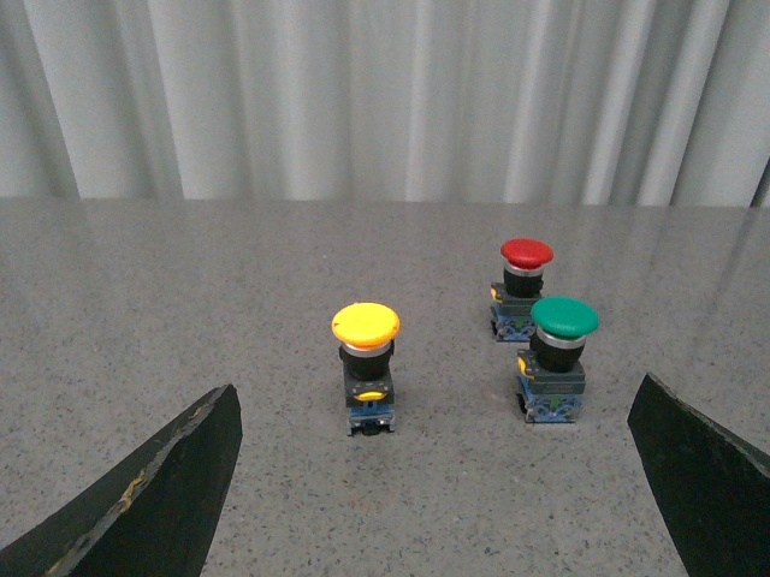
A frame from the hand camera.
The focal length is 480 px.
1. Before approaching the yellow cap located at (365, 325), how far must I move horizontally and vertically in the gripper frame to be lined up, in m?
left by 0.020 m, then down by 0.080 m
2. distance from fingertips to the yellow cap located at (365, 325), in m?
about 0.169 m
